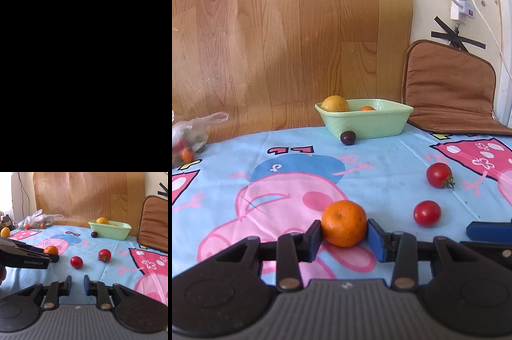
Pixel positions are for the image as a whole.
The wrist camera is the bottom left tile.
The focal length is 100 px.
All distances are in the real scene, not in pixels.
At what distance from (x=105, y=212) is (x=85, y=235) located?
8.08 inches

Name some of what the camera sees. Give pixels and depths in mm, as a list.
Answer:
- stemmed tomato [105, 255]: 200 mm
- yellow fruit [5, 232]: 392 mm
- smooth red tomato [76, 262]: 184 mm

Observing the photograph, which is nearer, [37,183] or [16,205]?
[37,183]

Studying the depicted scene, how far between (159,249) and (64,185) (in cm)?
58.6

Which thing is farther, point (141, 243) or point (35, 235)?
point (35, 235)

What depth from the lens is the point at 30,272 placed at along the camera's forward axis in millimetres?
182

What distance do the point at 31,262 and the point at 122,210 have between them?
0.464 metres

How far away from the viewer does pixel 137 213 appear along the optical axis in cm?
39.0

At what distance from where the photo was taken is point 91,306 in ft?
0.184

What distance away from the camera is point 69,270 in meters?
0.189

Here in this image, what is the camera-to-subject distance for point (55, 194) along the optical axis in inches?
20.49

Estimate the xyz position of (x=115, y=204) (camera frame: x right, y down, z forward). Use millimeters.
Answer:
(162, -255, 415)

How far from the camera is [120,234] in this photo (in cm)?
32.8

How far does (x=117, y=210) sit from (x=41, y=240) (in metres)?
0.385

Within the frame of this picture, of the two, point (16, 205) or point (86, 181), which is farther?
point (16, 205)

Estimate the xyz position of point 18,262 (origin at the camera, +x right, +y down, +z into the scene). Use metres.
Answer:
(-0.083, 0.008, 0.103)

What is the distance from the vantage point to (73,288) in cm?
15.1

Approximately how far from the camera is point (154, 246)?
272 millimetres
